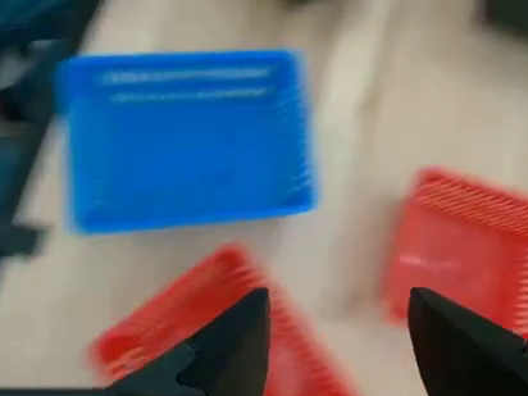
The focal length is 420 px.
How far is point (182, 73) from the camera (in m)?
0.287
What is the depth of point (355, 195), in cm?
34.5
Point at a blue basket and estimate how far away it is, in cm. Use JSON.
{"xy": [190, 155], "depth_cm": 32.4}
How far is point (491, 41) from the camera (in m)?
0.382
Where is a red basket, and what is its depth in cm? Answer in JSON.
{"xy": [497, 250], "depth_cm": 36.2}
